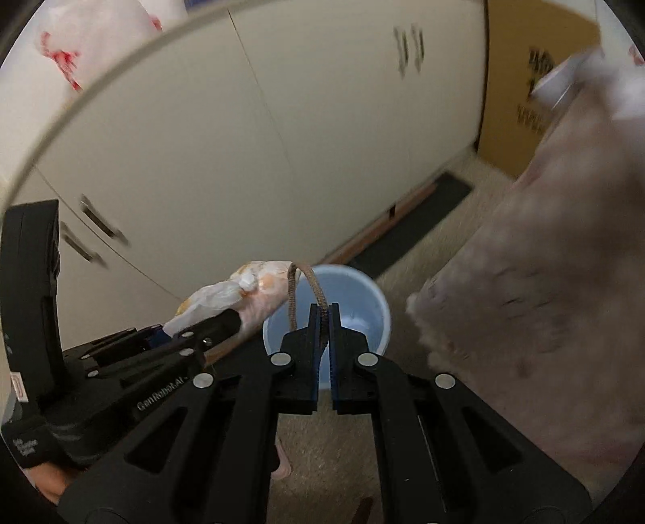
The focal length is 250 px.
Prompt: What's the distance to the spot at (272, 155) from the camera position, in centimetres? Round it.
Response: 45 cm

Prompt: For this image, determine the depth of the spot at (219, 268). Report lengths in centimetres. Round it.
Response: 54 cm

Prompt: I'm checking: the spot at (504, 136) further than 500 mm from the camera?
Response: Yep

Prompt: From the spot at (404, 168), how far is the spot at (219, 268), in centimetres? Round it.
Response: 61 cm

